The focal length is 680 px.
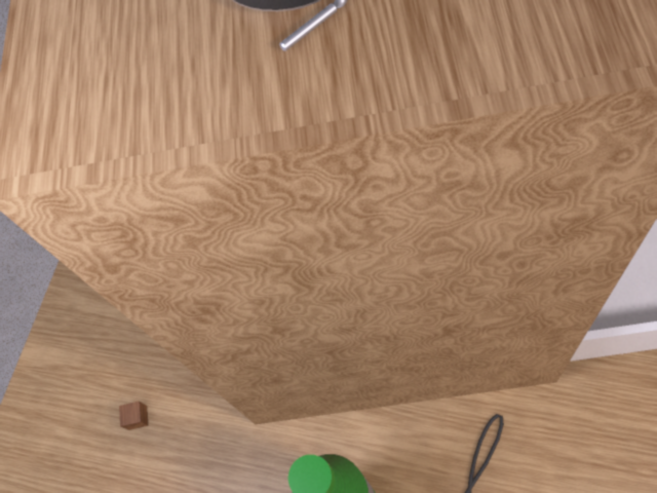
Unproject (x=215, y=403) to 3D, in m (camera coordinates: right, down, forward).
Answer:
(-0.122, 0.168, 0.735)

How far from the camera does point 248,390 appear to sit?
60.0 centimetres

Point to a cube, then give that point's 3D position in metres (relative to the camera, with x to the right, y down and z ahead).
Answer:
(133,415), at (-0.205, 0.178, 0.718)

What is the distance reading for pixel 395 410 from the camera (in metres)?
0.704

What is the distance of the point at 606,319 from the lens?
0.700 metres

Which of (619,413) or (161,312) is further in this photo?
(619,413)

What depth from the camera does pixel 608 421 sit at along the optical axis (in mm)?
670

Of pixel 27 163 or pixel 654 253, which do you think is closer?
pixel 27 163

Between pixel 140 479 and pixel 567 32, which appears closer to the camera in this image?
pixel 567 32

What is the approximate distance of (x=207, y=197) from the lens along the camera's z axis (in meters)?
0.308

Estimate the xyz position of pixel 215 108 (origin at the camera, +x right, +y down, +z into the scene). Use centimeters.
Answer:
(-4.9, -6.0, 29.7)

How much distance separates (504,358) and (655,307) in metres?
0.211

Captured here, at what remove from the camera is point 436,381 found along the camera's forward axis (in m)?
0.640

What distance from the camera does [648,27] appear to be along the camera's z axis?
28.3cm

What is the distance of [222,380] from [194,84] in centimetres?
31.8

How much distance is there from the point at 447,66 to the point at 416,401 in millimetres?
475

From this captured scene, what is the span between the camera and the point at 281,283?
0.402m

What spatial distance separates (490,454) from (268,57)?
0.499 m
